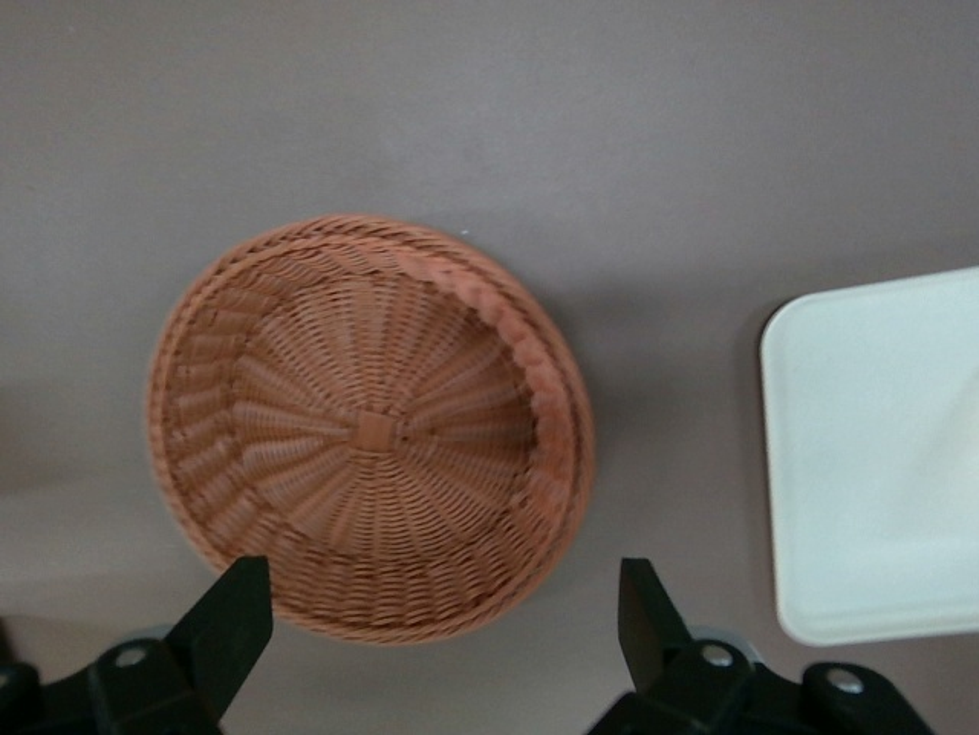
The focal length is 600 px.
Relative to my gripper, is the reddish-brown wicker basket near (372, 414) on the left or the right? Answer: Left.
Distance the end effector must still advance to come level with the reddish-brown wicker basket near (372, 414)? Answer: The reddish-brown wicker basket near (372, 414) is 25.4 cm ahead.
